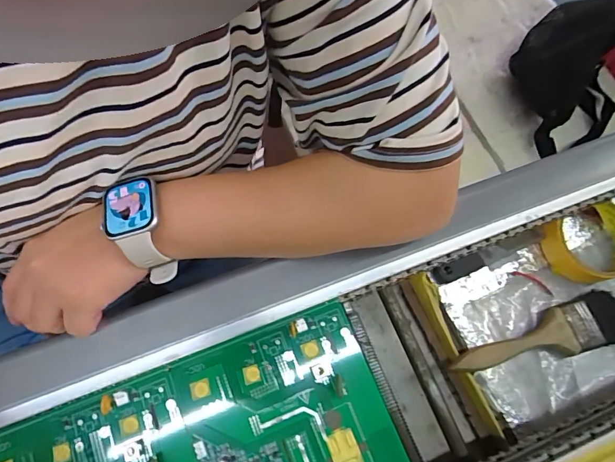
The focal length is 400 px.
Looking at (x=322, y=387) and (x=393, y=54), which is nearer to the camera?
(x=393, y=54)

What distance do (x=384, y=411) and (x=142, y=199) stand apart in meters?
0.229

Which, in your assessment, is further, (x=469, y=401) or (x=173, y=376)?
(x=469, y=401)

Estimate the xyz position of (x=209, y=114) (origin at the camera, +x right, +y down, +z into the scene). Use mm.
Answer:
(-64, -75, 255)

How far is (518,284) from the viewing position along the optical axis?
42.4 centimetres

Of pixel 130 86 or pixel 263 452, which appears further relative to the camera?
pixel 263 452

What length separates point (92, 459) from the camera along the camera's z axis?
26.2 cm

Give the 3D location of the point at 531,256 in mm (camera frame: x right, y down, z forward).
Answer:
(239, 28, 440)

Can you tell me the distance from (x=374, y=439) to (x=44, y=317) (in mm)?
247

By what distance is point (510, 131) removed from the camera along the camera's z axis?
0.680 m

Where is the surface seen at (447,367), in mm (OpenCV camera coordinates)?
(137, 135, 398)

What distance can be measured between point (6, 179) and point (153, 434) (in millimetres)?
192

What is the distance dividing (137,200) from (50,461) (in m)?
0.190

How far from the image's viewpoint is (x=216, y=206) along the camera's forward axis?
0.917ft

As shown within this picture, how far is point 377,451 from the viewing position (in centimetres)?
28.4

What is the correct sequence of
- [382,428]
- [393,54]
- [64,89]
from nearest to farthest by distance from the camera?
1. [64,89]
2. [393,54]
3. [382,428]

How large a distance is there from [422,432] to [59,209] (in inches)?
14.84

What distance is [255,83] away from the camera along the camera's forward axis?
26.7cm

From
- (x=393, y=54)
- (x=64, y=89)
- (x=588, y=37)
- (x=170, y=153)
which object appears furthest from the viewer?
(x=588, y=37)

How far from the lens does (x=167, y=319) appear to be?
0.285 metres

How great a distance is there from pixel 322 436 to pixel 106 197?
22.4 centimetres

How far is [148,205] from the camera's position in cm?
25.1

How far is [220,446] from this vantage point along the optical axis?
10.76 inches
